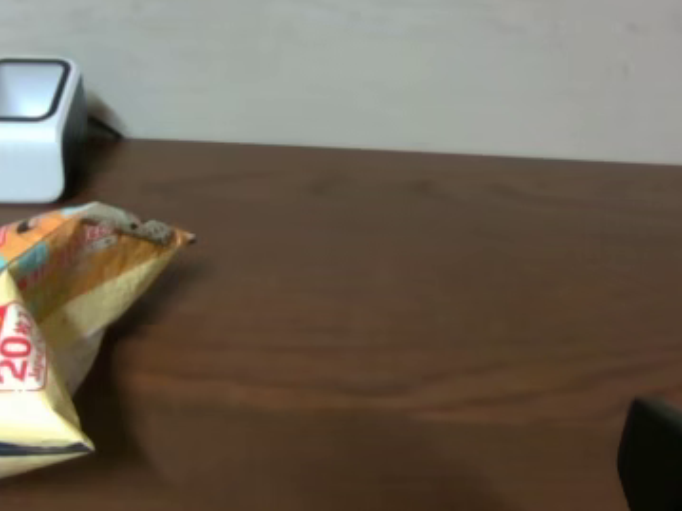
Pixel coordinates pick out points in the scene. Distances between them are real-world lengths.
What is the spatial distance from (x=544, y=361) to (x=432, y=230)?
15.0 centimetres

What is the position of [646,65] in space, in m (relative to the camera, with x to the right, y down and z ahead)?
(0.276, -0.173, 0.573)

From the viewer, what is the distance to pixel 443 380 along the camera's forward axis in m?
0.345

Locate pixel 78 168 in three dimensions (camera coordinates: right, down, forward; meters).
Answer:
(-0.231, -0.077, 0.524)

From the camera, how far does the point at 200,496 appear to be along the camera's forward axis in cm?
27.0

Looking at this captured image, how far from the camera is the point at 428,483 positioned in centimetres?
28.7

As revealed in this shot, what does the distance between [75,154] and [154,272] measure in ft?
0.710

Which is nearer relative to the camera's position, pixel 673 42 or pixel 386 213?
pixel 386 213

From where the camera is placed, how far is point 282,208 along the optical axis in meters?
0.495

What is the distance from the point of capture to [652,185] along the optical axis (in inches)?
22.86

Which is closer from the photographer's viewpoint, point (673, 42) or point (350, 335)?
point (350, 335)

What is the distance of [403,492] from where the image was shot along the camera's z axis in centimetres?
28.2

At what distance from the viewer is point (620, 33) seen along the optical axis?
55.8 cm

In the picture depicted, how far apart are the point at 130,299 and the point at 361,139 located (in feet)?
1.087

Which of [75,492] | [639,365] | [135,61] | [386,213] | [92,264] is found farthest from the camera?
[135,61]

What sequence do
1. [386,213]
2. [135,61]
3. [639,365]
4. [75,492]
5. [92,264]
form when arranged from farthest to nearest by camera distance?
[135,61] > [386,213] > [639,365] > [92,264] > [75,492]

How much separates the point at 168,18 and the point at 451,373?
1.310 ft

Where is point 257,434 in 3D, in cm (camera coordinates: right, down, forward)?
(-4.2, 8.8, 30.3)

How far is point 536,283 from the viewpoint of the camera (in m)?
0.432

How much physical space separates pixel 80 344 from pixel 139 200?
0.208 m

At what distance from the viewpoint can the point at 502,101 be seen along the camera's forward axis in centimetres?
58.7

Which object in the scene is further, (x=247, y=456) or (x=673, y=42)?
(x=673, y=42)

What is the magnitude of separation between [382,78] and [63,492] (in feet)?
1.439
